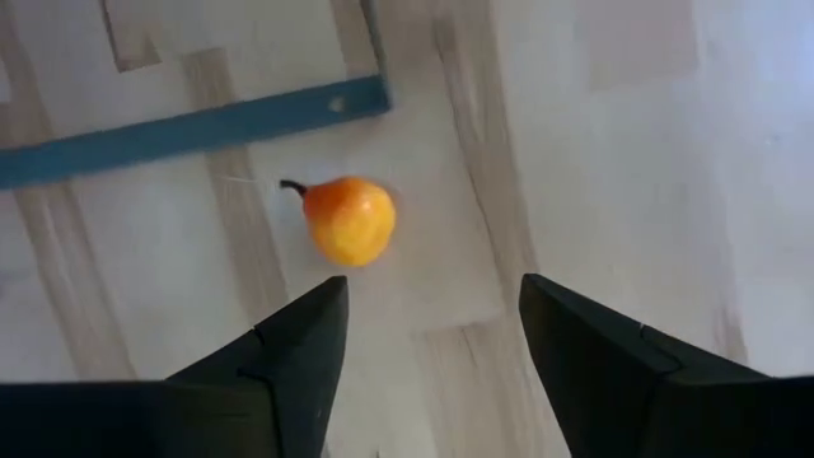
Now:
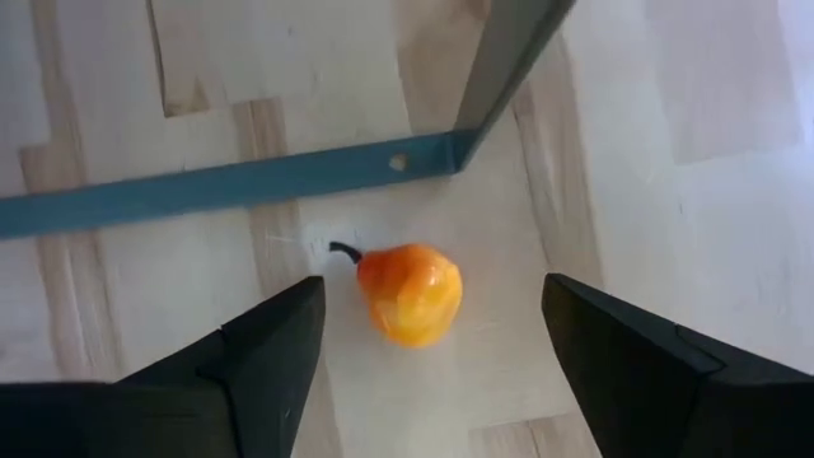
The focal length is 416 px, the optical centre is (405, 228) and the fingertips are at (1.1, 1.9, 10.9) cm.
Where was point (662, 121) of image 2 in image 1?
[573, 53]
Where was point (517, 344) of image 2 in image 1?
[448, 260]
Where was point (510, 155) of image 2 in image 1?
[437, 89]
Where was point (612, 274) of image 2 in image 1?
[530, 195]
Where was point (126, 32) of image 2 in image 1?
out of view
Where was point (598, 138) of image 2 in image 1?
[515, 70]
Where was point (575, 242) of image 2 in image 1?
[496, 168]
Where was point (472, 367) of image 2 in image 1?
[412, 282]
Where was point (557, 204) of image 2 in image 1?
[480, 134]
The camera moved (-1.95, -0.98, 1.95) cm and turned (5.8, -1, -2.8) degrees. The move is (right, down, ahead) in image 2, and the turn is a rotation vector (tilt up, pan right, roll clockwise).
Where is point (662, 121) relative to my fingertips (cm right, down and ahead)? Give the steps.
In image 1: (573, 53)
Lens distortion: small
Corrected for the turn = (573, 53) rotated by (-5.8, 1, 2.8) degrees = (583, 108)
Disparity in x = 583 - 662 = -79 px
Pixels from centre = 583 - 405 = 178 px
Depth = (focal length * move right - pixels from centre * move ahead) / disparity = (416 * (-1.95) - 178 * 1.95) / (-79) = (-811.2 - 347.1) / (-79) = -1158.3 / (-79) = 14.7 cm
Right of the camera = (x - centre x) * depth / focal length = (662 - 405) * 14.7 / 416 = 9.1 cm
Down from the camera = (y - centre y) * depth / focal length = (121 - 228) * 14.7 / 416 = -3.8 cm
From the fingertips = (right, down, depth) - fingertips = (9.1, -3.8, 14.7) - (1.1, 1.9, 10.9) = (8.0, -5.7, 3.8) cm
Between the fingers? no
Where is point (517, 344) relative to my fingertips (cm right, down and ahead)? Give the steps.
In image 1: (448, 260)
Lens distortion: small
Corrected for the turn = (448, 260) rotated by (-5.8, 1, 2.8) degrees = (453, 305)
Disparity in x = 453 - 517 = -64 px
Pixels from centre = 453 - 405 = 48 px
Depth = (focal length * move right - pixels from centre * move ahead) / disparity = (416 * (-1.95) - 48 * 1.95) / (-64) = (-811.2 - 93.6) / (-64) = -904.8 / (-64) = 14.1 cm
Right of the camera = (x - centre x) * depth / focal length = (517 - 405) * 14.1 / 416 = 3.8 cm
Down from the camera = (y - centre y) * depth / focal length = (344 - 228) * 14.1 / 416 = 3.9 cm
From the fingertips = (right, down, depth) - fingertips = (3.8, 3.9, 14.1) - (1.1, 1.9, 10.9) = (2.7, 2.0, 3.2) cm
Between the fingers? no
